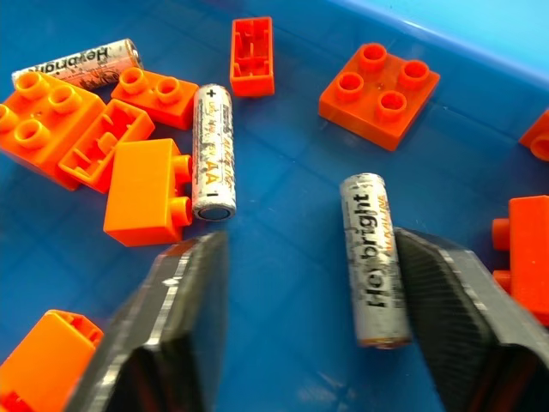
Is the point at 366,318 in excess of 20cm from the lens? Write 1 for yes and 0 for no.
0
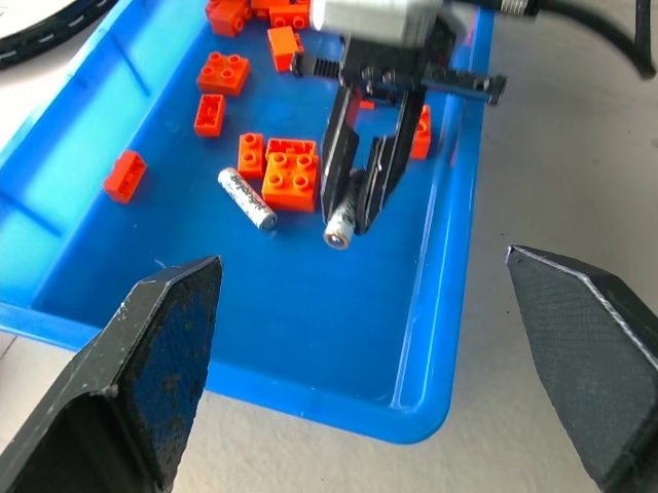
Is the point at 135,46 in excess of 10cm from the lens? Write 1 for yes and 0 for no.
1
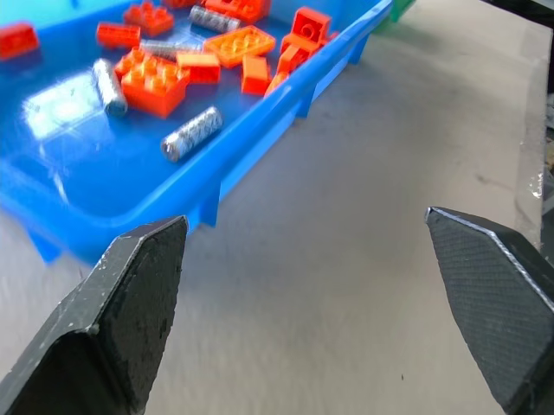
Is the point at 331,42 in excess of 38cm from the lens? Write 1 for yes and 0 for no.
0
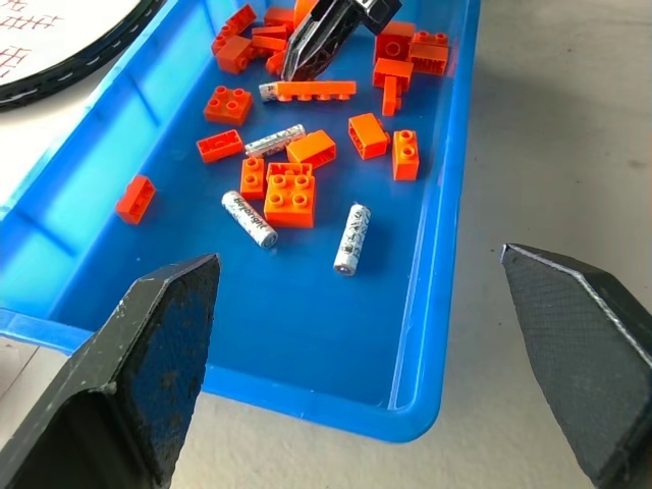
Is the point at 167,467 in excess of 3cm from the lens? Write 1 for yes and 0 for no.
1
